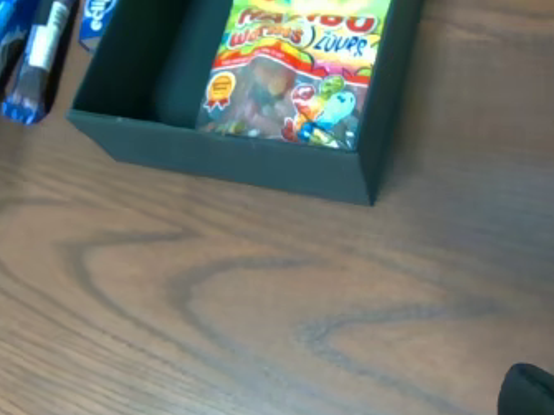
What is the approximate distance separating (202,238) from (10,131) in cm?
22.5

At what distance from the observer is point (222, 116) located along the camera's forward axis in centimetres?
39.6

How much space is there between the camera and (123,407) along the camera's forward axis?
34.8cm

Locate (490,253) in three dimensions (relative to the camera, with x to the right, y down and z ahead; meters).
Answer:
(0.126, 0.028, 0.330)

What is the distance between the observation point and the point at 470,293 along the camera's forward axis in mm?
324

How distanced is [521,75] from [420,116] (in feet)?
0.224

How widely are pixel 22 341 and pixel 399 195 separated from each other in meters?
0.291

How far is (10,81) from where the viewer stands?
1.592 ft

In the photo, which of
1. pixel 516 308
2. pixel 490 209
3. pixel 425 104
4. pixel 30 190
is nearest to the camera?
pixel 516 308

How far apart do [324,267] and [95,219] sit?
0.184m

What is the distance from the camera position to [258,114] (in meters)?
0.384

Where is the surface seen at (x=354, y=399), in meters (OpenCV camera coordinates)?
(0.045, 0.112, 0.318)

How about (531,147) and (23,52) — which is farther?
(23,52)

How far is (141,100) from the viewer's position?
420 millimetres

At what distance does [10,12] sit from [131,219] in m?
0.240

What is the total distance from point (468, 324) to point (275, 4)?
274 mm

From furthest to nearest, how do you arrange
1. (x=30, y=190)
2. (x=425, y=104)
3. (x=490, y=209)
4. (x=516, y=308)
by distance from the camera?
1. (x=30, y=190)
2. (x=425, y=104)
3. (x=490, y=209)
4. (x=516, y=308)

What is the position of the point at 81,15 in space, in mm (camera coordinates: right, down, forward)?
(-184, -181, 492)

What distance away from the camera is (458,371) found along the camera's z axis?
1.018 ft

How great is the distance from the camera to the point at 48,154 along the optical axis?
443mm

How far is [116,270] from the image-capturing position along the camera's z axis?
0.386 m

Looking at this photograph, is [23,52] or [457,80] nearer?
[457,80]

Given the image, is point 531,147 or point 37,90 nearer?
point 531,147
